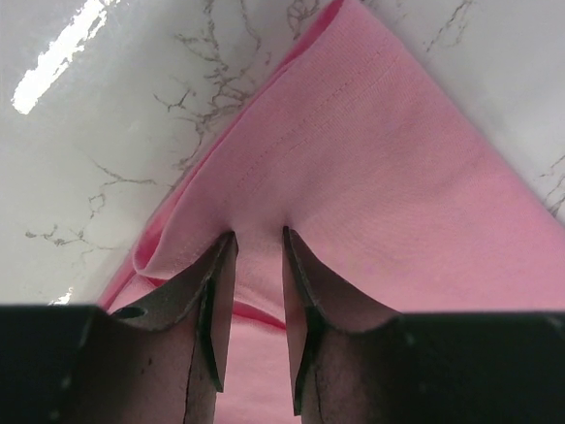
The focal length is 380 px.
- the pink t-shirt at column 361, row 152 left/right of gripper: right
- the pink t-shirt at column 361, row 152 distance from lens: 5 inches
